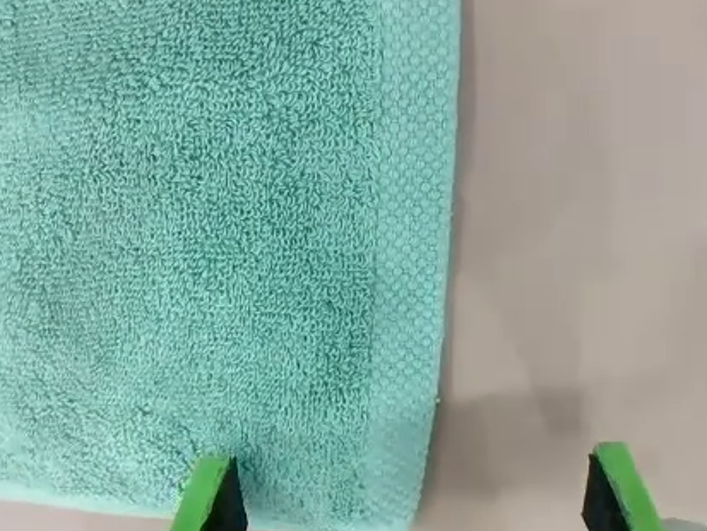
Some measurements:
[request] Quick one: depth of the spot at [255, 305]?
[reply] 0.140 metres.
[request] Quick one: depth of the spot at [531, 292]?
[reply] 0.137 metres.
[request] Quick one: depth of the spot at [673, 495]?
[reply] 0.151 metres.
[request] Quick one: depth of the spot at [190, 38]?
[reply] 0.126 metres.
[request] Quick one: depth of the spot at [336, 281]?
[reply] 0.138 metres.
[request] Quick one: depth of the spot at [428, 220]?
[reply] 0.134 metres.
